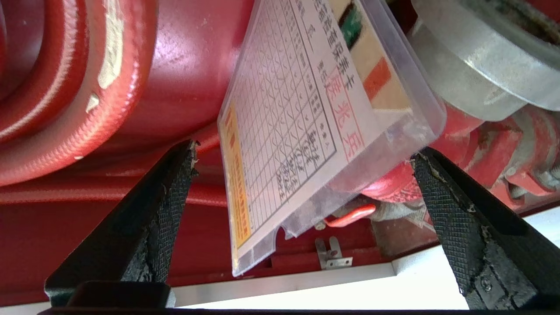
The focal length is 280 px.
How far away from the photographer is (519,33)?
0.409 feet

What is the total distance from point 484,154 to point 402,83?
0.19m

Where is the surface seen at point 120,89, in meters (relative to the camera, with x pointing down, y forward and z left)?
(-0.024, 0.098, 0.056)

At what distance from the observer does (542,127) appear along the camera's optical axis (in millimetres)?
243

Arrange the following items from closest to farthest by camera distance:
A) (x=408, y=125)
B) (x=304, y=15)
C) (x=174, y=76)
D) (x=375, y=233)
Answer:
(x=408, y=125)
(x=304, y=15)
(x=174, y=76)
(x=375, y=233)

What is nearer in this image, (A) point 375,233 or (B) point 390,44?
(B) point 390,44

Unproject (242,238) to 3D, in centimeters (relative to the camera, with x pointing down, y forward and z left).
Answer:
(5.5, 19.8, 2.8)

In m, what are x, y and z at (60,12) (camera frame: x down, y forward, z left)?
(-0.056, 0.109, 0.086)

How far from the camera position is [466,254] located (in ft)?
0.29

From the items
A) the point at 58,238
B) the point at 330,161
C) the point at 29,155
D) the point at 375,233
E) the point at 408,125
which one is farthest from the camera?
the point at 375,233

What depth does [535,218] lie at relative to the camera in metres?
0.26

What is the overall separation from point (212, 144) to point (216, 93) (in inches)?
2.23

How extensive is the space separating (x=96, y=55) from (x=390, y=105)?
90mm

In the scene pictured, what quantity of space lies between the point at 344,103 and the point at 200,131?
0.23m

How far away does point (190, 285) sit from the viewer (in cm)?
29.6

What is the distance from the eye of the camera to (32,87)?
0.465 feet

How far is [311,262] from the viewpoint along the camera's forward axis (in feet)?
1.23

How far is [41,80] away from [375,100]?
0.15m

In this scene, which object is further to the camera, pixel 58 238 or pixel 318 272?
pixel 318 272

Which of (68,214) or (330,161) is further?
(68,214)

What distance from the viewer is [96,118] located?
11.4cm

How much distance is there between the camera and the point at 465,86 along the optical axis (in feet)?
0.48

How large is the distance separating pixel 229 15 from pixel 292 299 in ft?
1.01
